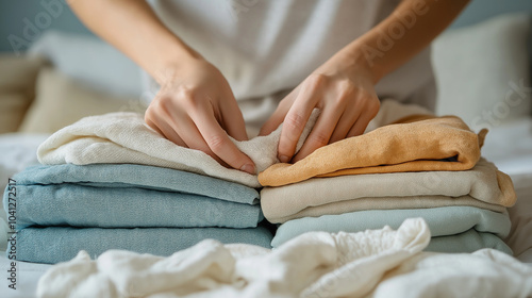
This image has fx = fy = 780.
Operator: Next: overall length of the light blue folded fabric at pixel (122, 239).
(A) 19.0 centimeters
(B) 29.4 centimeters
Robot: (B) 29.4 centimeters
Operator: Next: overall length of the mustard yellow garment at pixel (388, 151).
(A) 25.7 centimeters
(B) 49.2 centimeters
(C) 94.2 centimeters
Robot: (A) 25.7 centimeters
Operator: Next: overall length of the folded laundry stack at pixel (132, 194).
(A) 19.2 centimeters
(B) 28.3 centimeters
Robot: (B) 28.3 centimeters
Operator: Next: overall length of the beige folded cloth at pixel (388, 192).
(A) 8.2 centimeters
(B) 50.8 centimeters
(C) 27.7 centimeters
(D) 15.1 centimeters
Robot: (C) 27.7 centimeters
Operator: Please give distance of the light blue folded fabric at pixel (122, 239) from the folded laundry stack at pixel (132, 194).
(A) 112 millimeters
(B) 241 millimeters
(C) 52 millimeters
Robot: (C) 52 millimeters
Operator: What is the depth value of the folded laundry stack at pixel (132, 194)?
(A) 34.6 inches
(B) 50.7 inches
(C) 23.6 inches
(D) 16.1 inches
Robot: (A) 34.6 inches
